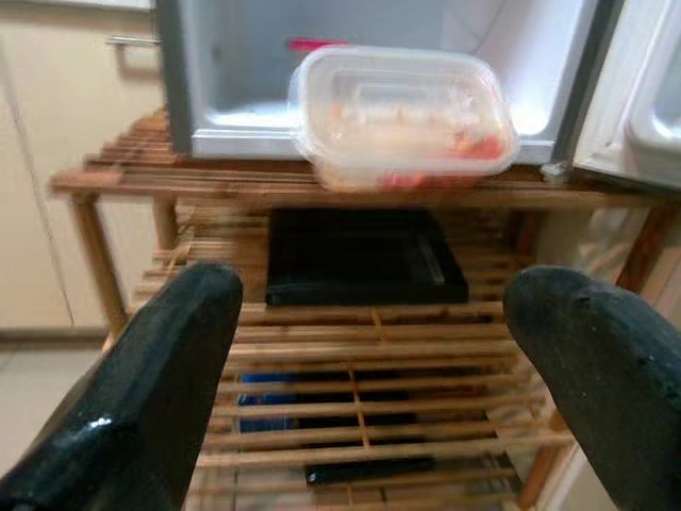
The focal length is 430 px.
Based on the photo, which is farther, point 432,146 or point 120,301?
point 120,301

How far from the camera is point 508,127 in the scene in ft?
1.177

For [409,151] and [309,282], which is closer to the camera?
[409,151]

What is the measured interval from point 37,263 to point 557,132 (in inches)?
39.56

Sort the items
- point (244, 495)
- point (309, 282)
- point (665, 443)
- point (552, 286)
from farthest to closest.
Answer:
point (244, 495) → point (309, 282) → point (552, 286) → point (665, 443)

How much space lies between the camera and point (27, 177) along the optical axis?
839mm

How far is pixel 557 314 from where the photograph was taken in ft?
0.270

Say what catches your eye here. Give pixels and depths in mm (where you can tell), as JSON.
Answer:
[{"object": "wooden rack", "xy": [363, 319], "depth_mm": 546}, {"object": "clear food container", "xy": [399, 115]}]

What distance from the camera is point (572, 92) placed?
423 millimetres

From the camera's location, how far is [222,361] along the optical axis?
9.4 centimetres

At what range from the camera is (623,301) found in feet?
0.236

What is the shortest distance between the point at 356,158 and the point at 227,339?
0.254 meters

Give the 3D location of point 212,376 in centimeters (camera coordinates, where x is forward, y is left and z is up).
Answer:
(8.6, 2.6, -2.5)

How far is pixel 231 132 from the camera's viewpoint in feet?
1.316

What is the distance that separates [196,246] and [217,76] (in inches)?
13.11

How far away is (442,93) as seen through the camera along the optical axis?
1.217 feet

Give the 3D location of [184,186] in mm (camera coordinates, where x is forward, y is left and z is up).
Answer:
(368, 133, 54)

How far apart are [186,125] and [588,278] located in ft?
1.277
